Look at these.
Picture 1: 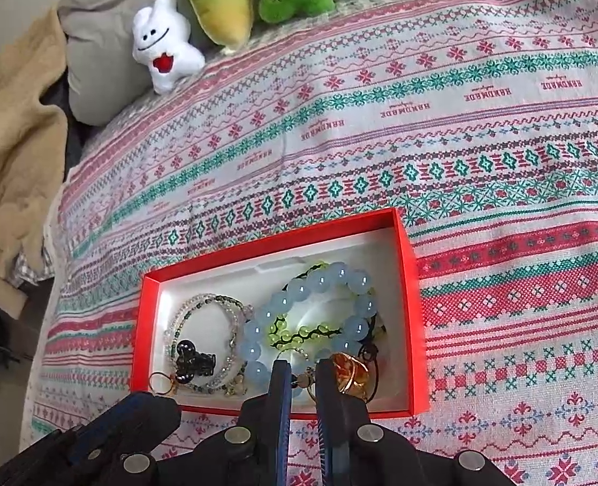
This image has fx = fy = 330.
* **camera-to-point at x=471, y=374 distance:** 15.8 cm
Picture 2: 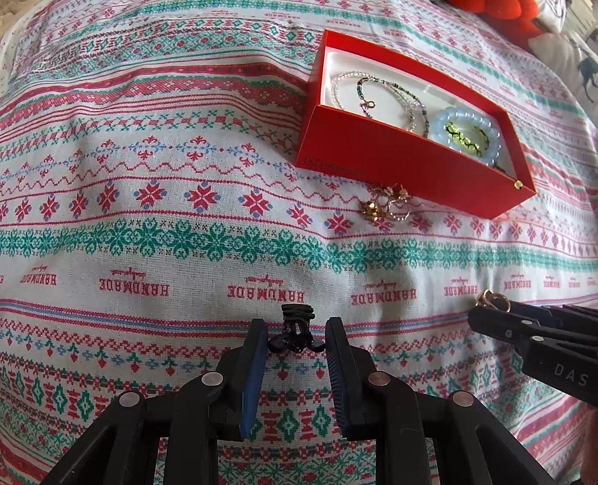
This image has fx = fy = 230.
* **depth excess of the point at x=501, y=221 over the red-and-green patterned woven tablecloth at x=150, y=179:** 7.3 cm
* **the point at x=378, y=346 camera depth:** 16.0 cm
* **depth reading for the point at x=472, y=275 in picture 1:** 18.4 cm
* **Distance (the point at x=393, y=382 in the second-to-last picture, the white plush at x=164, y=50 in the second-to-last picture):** 65.5 cm
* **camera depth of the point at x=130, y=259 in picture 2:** 13.0 cm
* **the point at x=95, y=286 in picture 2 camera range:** 12.3 cm
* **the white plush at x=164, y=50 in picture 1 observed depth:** 51.9 cm
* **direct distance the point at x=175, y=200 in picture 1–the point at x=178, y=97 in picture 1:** 17.9 cm
